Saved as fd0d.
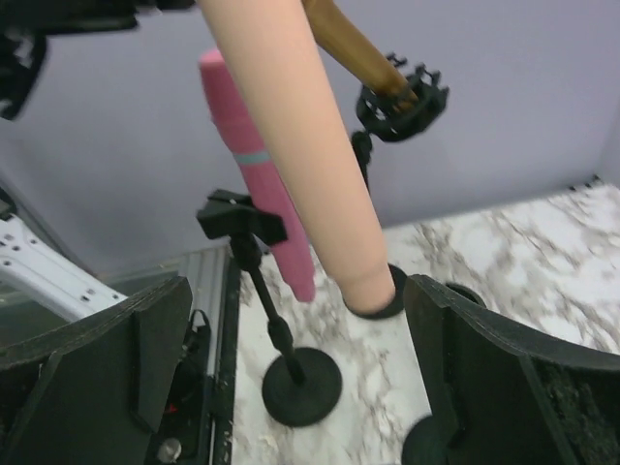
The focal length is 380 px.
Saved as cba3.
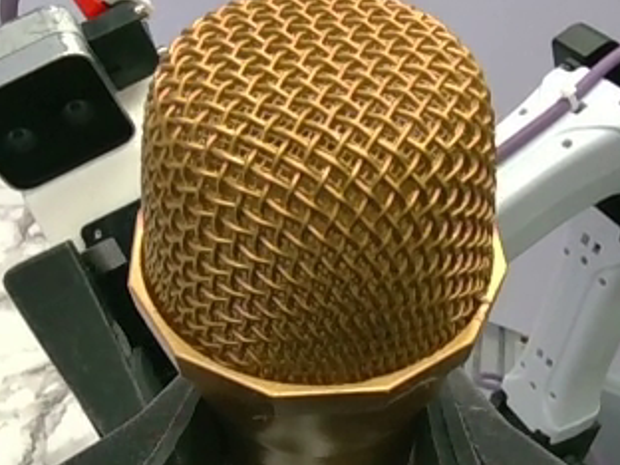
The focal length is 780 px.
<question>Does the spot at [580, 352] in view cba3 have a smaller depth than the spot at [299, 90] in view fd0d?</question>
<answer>no</answer>
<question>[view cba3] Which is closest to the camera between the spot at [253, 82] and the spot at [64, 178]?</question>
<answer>the spot at [253, 82]</answer>
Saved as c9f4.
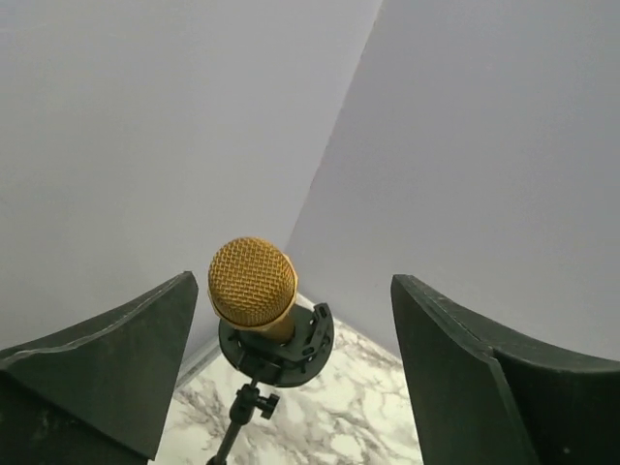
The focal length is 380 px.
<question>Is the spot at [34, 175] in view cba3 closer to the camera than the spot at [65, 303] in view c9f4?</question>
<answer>yes</answer>
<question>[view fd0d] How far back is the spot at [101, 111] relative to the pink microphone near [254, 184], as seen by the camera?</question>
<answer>approx. 29.2 cm</answer>
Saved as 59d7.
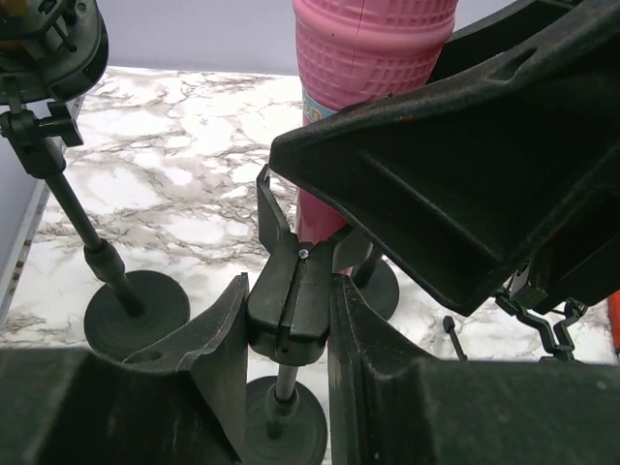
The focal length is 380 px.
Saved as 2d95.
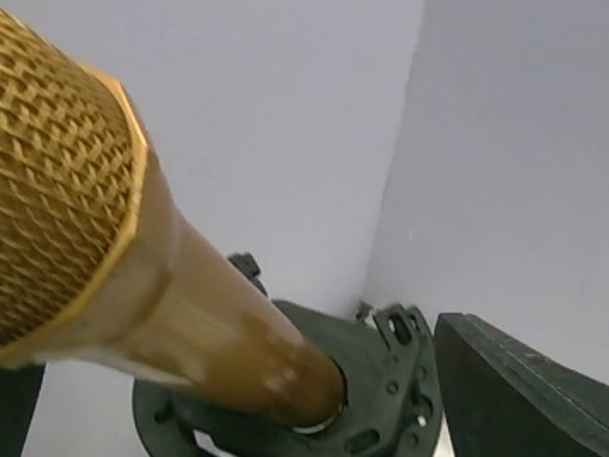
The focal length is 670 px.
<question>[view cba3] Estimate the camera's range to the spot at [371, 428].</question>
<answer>approx. 9.4 cm</answer>
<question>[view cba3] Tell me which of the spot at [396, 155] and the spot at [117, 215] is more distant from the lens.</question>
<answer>the spot at [117, 215]</answer>
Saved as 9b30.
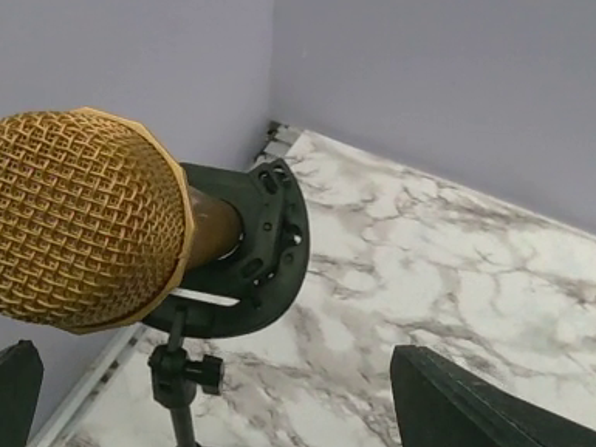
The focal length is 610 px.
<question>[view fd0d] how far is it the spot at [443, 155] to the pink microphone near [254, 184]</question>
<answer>approx. 49.8 cm</answer>
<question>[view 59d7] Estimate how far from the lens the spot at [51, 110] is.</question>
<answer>approx. 20.3 cm</answer>
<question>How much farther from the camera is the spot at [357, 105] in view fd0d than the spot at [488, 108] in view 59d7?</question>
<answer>36.3 cm</answer>
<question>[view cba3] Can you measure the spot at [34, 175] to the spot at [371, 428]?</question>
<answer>approx. 17.8 cm</answer>
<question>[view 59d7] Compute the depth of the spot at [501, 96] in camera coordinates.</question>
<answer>approx. 7.4 cm</answer>
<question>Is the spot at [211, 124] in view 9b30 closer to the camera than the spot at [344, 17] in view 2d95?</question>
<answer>no</answer>
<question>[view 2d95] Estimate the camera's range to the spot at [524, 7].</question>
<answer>approx. 55.6 cm</answer>
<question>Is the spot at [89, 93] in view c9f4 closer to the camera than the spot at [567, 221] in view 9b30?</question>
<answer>yes</answer>
